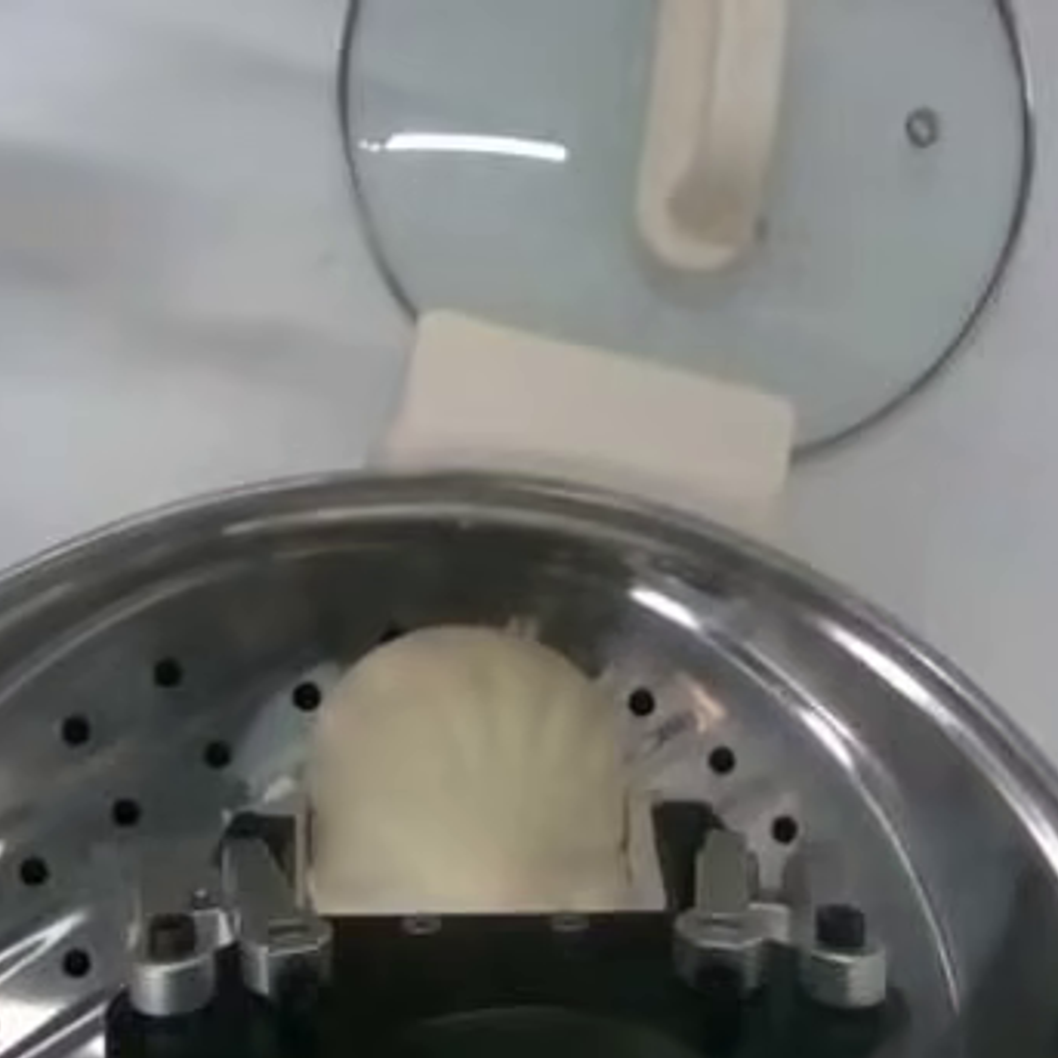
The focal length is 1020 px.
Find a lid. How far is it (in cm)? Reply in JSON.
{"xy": [825, 137], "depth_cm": 40.8}
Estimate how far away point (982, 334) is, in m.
0.411
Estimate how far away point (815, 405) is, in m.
0.403
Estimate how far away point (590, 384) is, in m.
0.198
